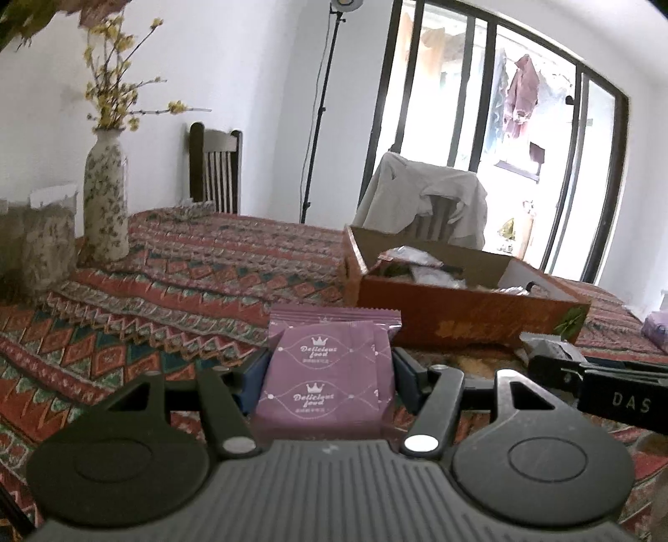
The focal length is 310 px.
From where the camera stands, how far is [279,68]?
1441 mm

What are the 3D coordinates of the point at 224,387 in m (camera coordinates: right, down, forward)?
(-0.032, 0.033, 0.086)

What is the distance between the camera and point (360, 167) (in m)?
1.919

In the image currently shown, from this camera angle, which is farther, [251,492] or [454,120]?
[454,120]

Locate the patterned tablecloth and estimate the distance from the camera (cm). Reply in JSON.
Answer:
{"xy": [175, 292], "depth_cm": 33.6}

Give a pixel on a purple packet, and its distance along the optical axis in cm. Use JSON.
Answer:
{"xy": [330, 375], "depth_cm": 12.0}

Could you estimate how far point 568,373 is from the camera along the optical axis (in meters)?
0.133

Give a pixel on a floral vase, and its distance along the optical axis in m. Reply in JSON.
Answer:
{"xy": [105, 196], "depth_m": 0.336}

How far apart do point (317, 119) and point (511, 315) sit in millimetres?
1753

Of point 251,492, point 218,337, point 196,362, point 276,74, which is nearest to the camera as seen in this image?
point 251,492

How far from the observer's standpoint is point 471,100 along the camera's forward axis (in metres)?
1.815

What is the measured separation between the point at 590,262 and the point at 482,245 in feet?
6.502

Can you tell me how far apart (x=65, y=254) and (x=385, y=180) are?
115.0 cm

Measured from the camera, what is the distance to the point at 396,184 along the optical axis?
1222 millimetres

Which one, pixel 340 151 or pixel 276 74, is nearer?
pixel 276 74

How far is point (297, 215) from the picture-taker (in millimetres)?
1952

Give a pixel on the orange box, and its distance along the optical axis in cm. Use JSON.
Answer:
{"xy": [459, 313], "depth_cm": 30.0}

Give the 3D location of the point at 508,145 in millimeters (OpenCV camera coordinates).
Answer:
(2149, -1613, 3109)

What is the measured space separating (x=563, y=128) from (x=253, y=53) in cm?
313.9

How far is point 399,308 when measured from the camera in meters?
0.295

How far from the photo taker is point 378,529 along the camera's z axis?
37 mm
